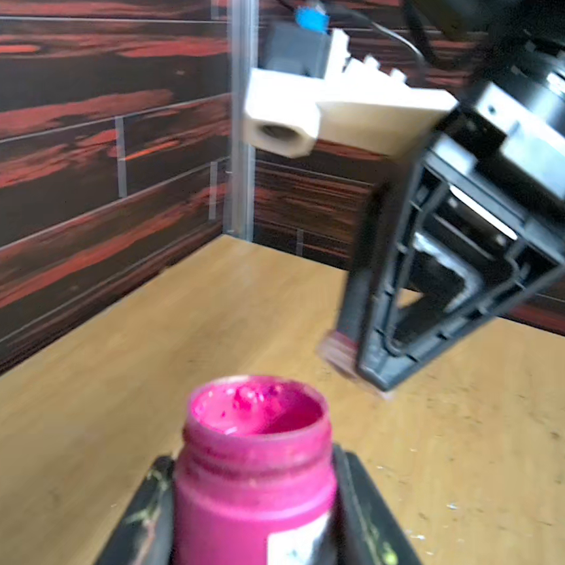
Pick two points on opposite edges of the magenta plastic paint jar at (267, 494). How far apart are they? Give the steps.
Actual size ≈ 2.8 cm
Opposite edges: (175, 493), (335, 495)
Apparent size = √((335 - 175)² + (495 - 493)²) = 160 px
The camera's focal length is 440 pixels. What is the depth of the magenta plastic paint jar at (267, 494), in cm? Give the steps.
Distance from the camera = focal length × actual size / apparent size = 440 × 2.8 / 160 = 7.7 cm
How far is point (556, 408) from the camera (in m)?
0.50
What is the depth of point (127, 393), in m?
0.50
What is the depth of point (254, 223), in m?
0.89
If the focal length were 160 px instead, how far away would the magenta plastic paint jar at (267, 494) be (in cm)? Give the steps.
Distance from the camera = focal length × actual size / apparent size = 160 × 2.8 / 160 = 2.8 cm
